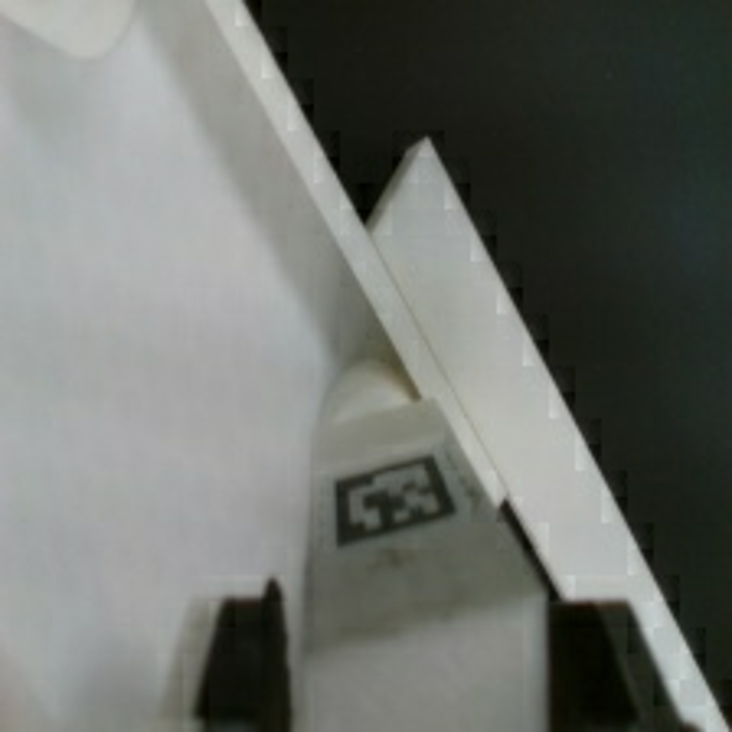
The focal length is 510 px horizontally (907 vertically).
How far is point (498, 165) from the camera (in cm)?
16.2
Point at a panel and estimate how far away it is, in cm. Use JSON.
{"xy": [132, 328], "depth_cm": 15.3}
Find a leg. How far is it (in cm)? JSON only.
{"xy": [393, 491], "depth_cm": 9.2}
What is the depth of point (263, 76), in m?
0.12
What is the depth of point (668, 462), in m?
0.18
